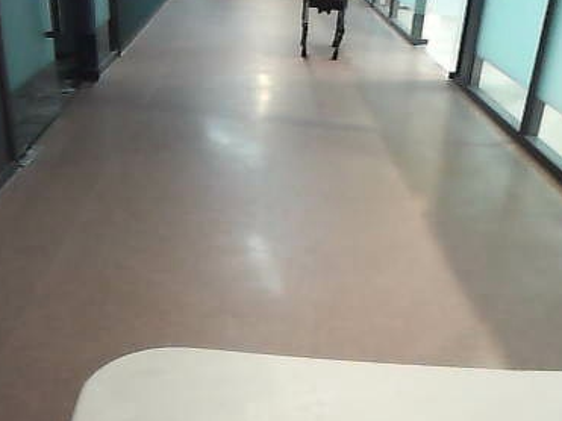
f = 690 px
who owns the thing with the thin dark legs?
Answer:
can't tell from the photo
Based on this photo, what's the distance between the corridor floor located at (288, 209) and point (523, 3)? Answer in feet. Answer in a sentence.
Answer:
It comes to 6.1 ft.
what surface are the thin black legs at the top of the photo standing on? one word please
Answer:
floor
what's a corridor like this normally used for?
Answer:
it's used for walking between rooms or parts of a building.
